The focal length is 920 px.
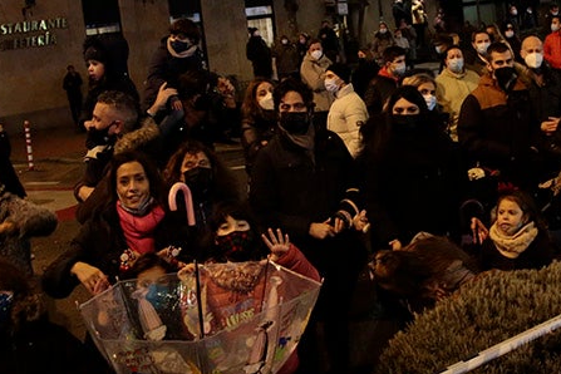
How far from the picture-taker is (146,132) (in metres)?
6.17

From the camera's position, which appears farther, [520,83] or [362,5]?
[362,5]

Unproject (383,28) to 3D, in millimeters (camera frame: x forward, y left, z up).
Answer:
(24479, -2767, 4286)

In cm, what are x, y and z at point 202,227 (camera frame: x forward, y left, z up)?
(517, 42, -22)

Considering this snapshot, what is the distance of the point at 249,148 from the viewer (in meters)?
7.30

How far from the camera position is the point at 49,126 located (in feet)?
92.6

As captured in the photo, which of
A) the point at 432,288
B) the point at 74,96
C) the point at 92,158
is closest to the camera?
the point at 432,288

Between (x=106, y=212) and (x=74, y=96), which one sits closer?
(x=106, y=212)

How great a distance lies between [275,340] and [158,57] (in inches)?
172

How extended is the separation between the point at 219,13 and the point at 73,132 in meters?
7.77

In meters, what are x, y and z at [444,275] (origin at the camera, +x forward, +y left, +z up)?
(5.02, -0.90, -0.49)

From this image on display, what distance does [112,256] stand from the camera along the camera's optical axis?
5.03 meters

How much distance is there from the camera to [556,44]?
10.2 meters

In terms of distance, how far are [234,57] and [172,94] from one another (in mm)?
25333

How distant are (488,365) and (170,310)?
1348 mm

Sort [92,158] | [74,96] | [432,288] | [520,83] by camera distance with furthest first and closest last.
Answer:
[74,96] > [520,83] > [92,158] > [432,288]

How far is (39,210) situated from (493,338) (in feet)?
9.56

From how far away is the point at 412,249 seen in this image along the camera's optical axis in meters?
5.17

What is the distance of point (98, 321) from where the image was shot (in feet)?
11.3

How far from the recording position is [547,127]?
705cm

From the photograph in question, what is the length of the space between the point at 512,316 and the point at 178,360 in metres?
1.59

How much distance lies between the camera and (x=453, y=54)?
27.8ft

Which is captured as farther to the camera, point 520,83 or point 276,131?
point 520,83
